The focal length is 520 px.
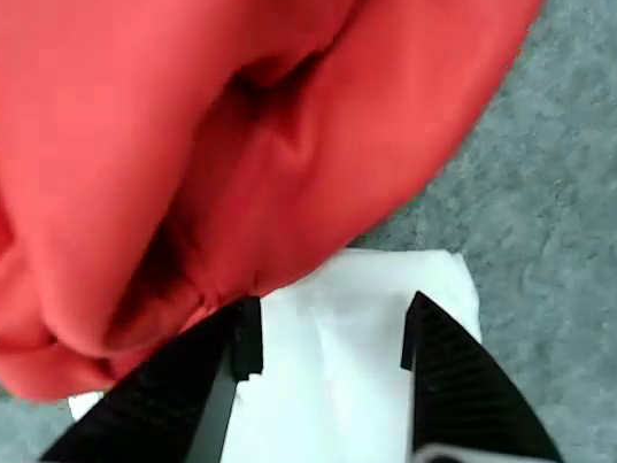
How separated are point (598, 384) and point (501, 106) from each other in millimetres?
118

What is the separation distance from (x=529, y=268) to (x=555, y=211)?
21 millimetres

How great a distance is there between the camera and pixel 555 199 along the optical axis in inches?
6.86

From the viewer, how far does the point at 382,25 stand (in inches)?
5.09

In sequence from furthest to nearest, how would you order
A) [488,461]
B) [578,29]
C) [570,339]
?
[570,339] → [578,29] → [488,461]

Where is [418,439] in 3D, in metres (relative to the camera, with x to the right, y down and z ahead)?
(0.017, 0.033, 0.084)

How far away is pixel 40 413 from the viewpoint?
0.20m

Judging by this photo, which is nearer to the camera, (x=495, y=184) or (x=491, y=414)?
(x=491, y=414)

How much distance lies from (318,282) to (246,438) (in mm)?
65

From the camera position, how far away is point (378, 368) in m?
0.18

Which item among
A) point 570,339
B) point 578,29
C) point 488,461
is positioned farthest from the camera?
point 570,339

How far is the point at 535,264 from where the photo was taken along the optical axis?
18.4 cm

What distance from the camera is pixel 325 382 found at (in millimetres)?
181

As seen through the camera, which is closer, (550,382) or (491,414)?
(491,414)

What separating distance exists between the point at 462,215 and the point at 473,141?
25mm

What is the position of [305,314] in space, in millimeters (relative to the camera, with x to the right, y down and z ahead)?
(-1, 27, 174)

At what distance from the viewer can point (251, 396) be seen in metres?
0.18

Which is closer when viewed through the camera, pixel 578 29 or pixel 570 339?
pixel 578 29

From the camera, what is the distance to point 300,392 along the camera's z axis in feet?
0.60

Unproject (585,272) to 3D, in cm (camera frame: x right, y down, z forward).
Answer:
(9.5, 1.4, 18.6)

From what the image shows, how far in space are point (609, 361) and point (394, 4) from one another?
0.511 ft

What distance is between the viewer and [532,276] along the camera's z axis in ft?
0.61

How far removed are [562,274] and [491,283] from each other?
24mm
